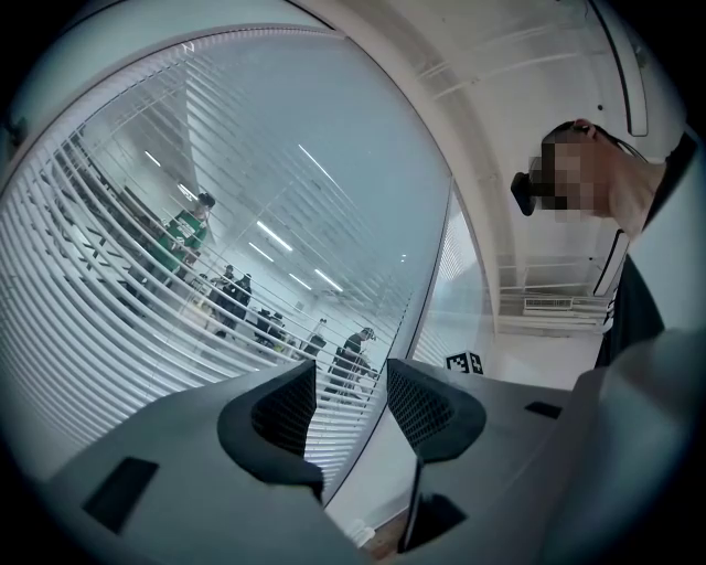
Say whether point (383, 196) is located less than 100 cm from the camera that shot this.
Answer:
yes
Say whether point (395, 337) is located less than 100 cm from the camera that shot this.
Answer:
yes
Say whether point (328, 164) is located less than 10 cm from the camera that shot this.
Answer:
no
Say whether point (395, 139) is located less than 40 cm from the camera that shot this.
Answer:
no
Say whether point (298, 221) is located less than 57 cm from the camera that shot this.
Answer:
yes
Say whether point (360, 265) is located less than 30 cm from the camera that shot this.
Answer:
no
